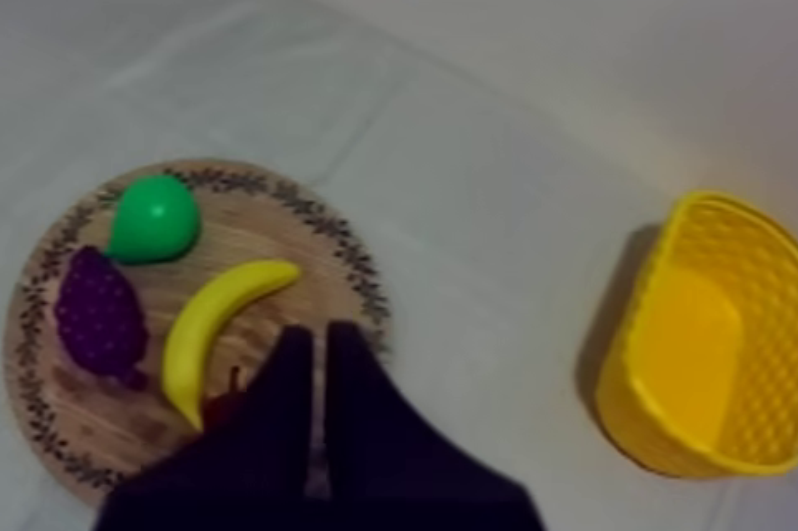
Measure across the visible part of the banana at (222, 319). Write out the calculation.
Actual size ≈ 12.6 cm
Edges: (170, 402), (261, 260)
Size in pixels = √((261 − 170)² + (402 − 260)²) = 169 px
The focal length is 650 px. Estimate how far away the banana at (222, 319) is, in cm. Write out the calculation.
Distance from the camera = focal length × actual size / size in pixels = 650 × 12.6 / 169 = 48.5 cm
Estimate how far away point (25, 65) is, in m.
0.60
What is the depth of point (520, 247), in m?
0.54
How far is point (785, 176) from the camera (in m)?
0.48
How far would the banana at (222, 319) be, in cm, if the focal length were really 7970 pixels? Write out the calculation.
Distance from the camera = focal length × actual size / size in pixels = 7970 × 12.6 / 169 = 594.2 cm
